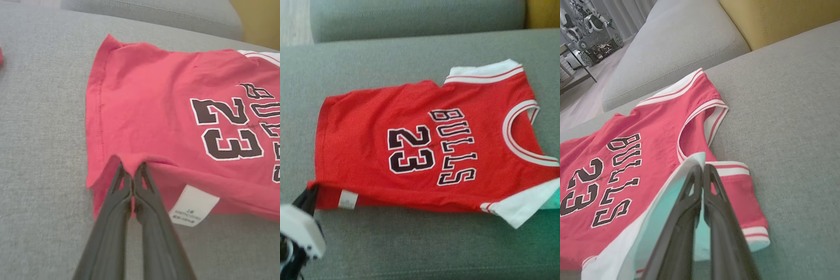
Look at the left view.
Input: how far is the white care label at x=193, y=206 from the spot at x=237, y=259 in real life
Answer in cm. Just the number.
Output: 10.2
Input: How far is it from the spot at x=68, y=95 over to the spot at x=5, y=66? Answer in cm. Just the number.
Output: 8.8
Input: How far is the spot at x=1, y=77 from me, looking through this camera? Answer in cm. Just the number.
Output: 20.9
